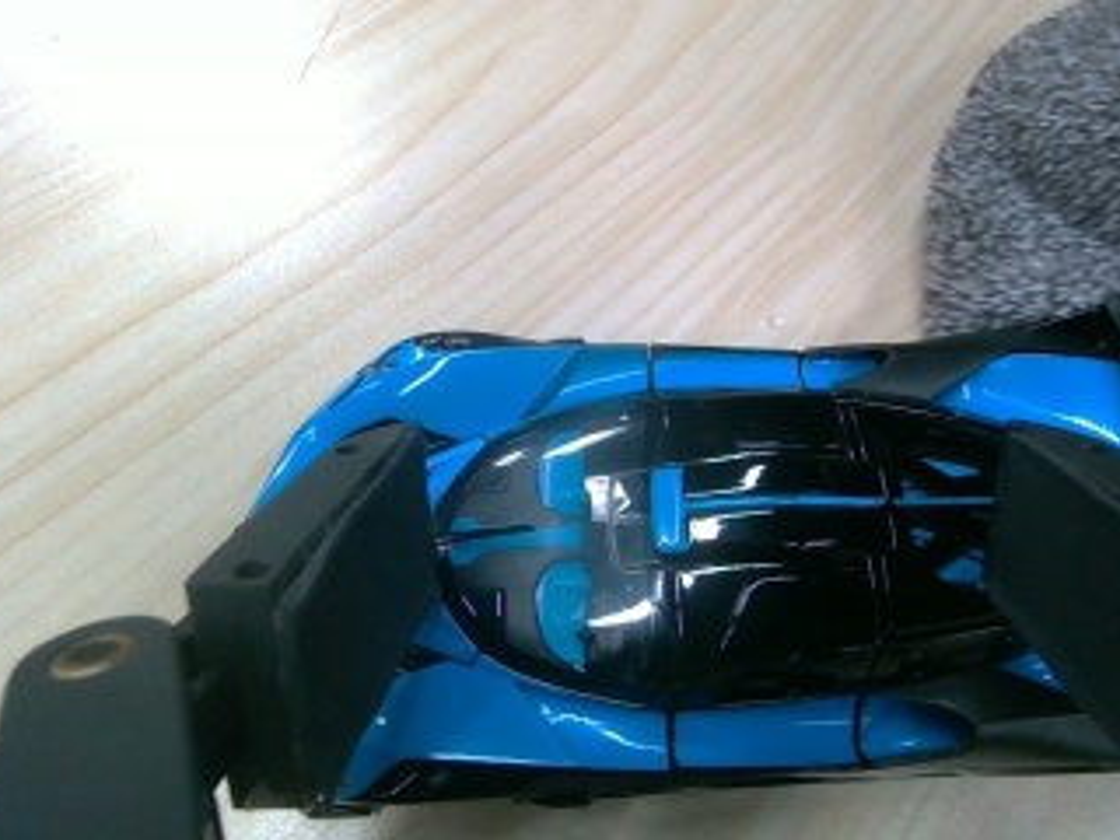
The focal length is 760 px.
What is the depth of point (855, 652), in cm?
9.5
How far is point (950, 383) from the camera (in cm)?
11.2
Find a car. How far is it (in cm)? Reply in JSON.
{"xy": [712, 621], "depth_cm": 9.4}
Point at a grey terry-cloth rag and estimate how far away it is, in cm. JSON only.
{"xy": [1114, 183], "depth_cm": 13.5}
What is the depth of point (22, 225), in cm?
15.1
